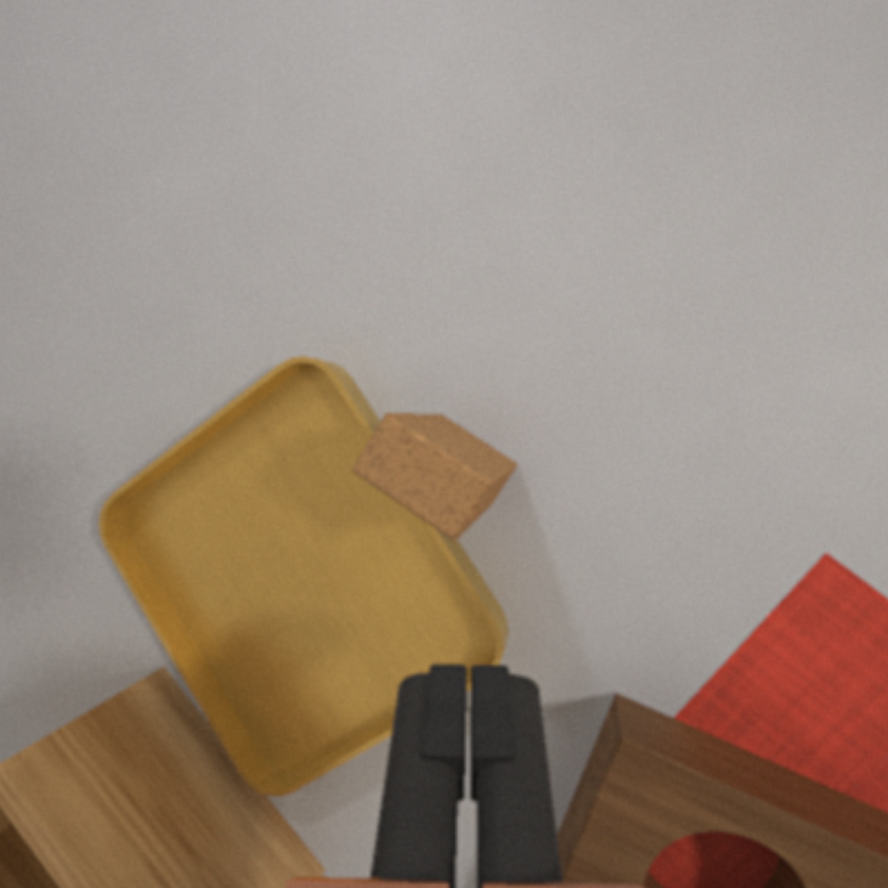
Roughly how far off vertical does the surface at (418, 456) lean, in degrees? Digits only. 89
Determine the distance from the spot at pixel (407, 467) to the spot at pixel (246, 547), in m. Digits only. 0.104
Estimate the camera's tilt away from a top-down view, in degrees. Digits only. 14
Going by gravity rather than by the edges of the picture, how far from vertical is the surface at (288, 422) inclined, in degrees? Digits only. 90
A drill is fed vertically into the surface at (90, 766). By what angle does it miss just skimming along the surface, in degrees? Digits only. 0
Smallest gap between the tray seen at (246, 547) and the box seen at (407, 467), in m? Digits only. 0.004
